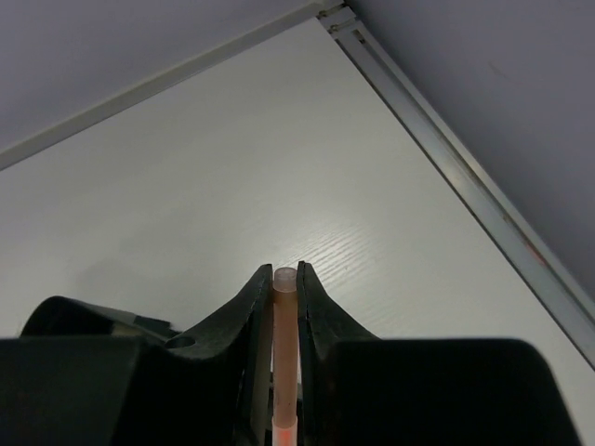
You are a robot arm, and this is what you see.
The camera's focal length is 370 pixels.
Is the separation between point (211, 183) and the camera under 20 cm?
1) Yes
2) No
2
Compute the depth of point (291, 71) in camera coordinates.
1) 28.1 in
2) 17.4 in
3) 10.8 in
2
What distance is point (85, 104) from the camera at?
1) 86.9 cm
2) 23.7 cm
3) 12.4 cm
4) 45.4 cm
4
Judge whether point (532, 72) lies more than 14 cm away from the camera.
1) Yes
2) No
1
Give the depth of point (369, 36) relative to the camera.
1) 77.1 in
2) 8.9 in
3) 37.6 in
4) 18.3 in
4
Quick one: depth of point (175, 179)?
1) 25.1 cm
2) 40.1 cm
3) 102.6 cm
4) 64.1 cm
2
